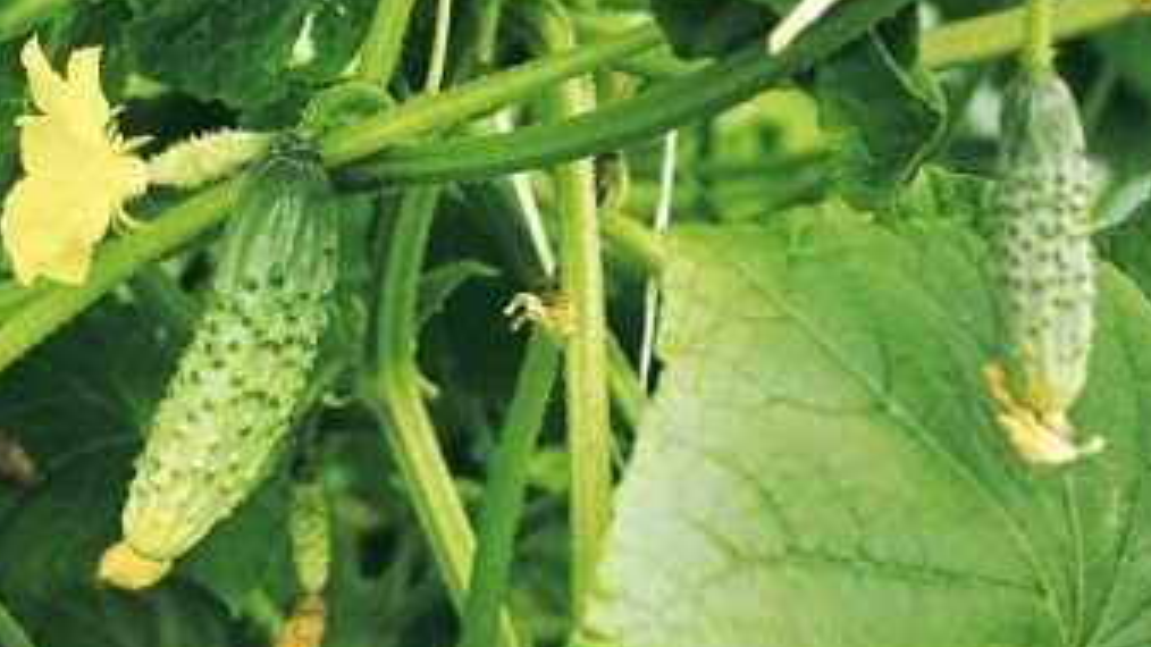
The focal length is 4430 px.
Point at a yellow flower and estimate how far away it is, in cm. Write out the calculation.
Location: (66, 171)
Opposite edges: (59, 280), (83, 49)
Apparent size = √((83 − 59)² + (280 − 49)²) = 232 px
Actual size ≈ 4.2 cm
Depth = focal length × actual size ÷ apparent size = 4430 × 4.2 ÷ 232 = 80.2 cm
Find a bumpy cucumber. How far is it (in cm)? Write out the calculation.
Location: (236, 369)
Opposite edges: (148, 584), (318, 161)
Apparent size = √((318 − 148)² + (584 − 161)²) = 456 px
Actual size ≈ 8.1 cm
Depth = focal length × actual size ÷ apparent size = 4430 × 8.1 ÷ 456 = 78.7 cm
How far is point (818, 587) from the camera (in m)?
0.756
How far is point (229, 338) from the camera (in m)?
0.783
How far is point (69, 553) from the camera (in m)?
1.021
